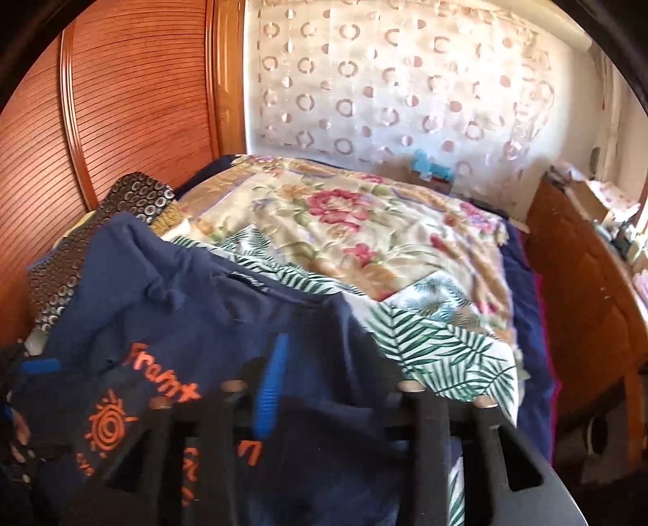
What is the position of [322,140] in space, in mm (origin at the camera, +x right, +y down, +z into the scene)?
(2, -1079, 1778)

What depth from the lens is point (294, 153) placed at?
1.941 m

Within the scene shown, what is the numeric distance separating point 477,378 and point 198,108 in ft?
4.255

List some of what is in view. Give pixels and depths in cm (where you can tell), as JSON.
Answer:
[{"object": "palm-leaf sheet", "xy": [438, 348], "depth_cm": 29.3}, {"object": "floral quilt", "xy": [344, 227], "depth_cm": 91.5}, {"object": "slatted wooden door", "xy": [121, 101]}]

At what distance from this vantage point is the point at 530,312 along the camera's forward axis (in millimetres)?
659

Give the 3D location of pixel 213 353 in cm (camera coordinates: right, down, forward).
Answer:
(-13.3, 9.2, 27.9)

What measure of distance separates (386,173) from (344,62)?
0.928 metres

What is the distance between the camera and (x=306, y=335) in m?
0.300

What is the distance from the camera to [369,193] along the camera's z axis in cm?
108.5

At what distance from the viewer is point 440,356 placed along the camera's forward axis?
0.285 meters

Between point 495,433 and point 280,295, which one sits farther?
point 280,295

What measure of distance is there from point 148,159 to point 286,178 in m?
0.647

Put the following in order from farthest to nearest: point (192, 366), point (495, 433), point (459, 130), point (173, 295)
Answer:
point (459, 130) → point (173, 295) → point (192, 366) → point (495, 433)

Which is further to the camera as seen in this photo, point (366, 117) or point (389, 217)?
point (366, 117)

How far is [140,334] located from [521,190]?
217.4 centimetres

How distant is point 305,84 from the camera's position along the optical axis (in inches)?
58.56

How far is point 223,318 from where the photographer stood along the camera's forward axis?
1.027 feet

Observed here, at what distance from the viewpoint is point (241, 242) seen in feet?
2.621
